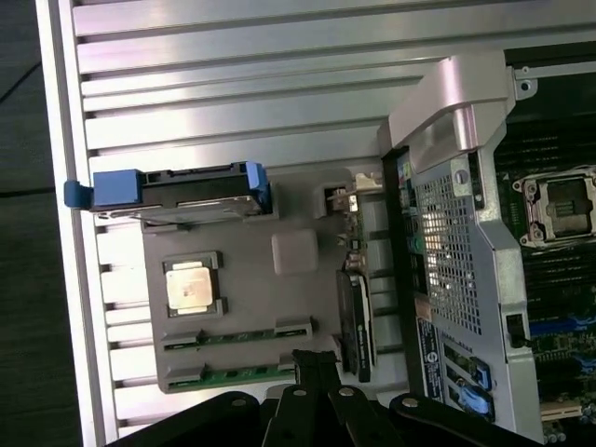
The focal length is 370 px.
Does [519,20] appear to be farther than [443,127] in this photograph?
Yes

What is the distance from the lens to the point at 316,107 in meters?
0.386

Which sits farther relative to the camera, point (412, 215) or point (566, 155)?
point (566, 155)

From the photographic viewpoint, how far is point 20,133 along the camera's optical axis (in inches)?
48.30

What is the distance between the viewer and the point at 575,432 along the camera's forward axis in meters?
0.359

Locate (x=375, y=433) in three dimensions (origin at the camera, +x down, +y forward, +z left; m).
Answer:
(0.047, 0.084, -0.018)

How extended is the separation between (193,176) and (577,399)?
0.426 metres

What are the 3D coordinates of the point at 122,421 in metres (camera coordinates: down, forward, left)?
(0.200, 0.374, 0.180)

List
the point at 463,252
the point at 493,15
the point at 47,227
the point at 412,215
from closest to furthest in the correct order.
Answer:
the point at 463,252, the point at 412,215, the point at 493,15, the point at 47,227

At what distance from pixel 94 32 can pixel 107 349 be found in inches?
13.08

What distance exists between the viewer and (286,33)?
1.269ft

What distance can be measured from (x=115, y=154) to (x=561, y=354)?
501 mm

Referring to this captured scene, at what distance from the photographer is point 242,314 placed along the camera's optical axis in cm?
36.9

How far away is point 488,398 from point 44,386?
4.633 feet

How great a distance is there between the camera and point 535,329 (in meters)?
0.363

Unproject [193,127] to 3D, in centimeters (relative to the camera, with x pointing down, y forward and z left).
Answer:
(-10.5, 38.2, 10.9)

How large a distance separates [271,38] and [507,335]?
13.77 inches

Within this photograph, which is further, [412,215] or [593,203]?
[593,203]

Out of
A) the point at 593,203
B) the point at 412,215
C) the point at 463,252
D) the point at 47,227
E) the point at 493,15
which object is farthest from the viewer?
the point at 47,227

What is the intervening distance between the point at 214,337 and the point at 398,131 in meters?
0.259

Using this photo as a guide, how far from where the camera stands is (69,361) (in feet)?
3.915

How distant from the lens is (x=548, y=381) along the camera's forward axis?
0.364 m

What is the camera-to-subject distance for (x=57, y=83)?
37.8 cm
